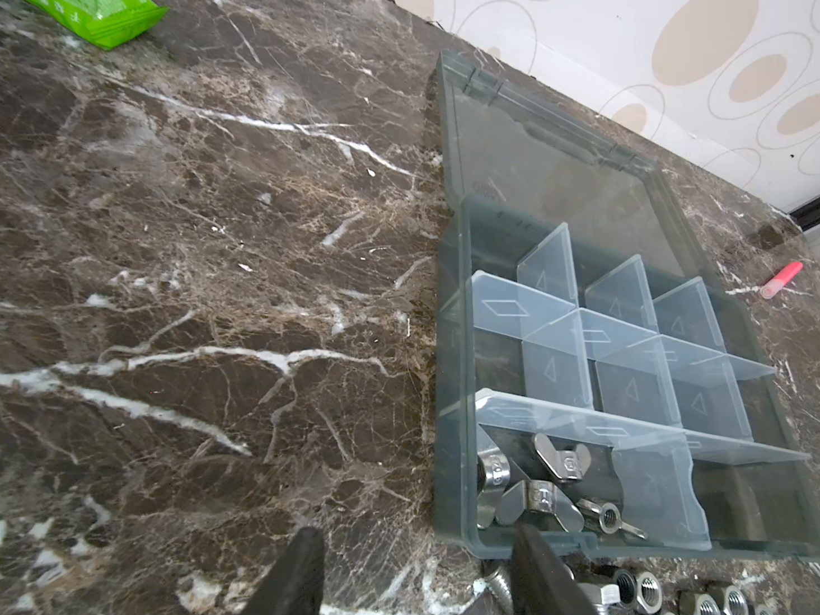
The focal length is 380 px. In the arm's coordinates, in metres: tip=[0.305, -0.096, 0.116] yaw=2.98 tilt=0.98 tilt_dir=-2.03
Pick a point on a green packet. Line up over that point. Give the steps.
Green packet: pixel (105, 22)
Where the gripper would land: (323, 543)
Error right in the picture ≈ -0.157 m
Error up in the picture ≈ 0.256 m
Picture right, in the arm's axes = (cos(yaw), sin(yaw)) = (cos(2.98), sin(2.98)) = (-0.987, 0.161)
Picture up, in the arm's axes = (-sin(yaw), cos(yaw)) = (-0.161, -0.987)
Move = error right × picture right + error up × picture up = -0.157 × (-0.987, 0.161) + 0.256 × (-0.161, -0.987) = (0.114, -0.278) m
Goal = tip + move = (0.305, -0.096) + (0.114, -0.278) = (0.419, -0.374) m
Distance to move = √(0.114² + (-0.278)²) = 0.300 m
Lined up already (within 0.02 m)? 0.300 ≥ 0.02, so no
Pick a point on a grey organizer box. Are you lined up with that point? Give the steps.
Grey organizer box: pixel (534, 327)
Where the gripper would land: (323, 543)
Error right in the picture ≈ 0.128 m
Error up in the picture ≈ 0.123 m
Picture right, in the arm's axes = (cos(yaw), sin(yaw)) = (cos(2.98), sin(2.98)) = (-0.987, 0.161)
Picture up, in the arm's axes = (-sin(yaw), cos(yaw)) = (-0.161, -0.987)
Move = error right × picture right + error up × picture up = 0.128 × (-0.987, 0.161) + 0.123 × (-0.161, -0.987) = (-0.146, -0.101) m
Goal = tip + move = (0.305, -0.096) + (-0.146, -0.101) = (0.159, -0.197) m
Distance to move = √((-0.146)² + (-0.101)²) = 0.178 m
Lined up (within 0.02 m)? 0.178 ≥ 0.02, so no
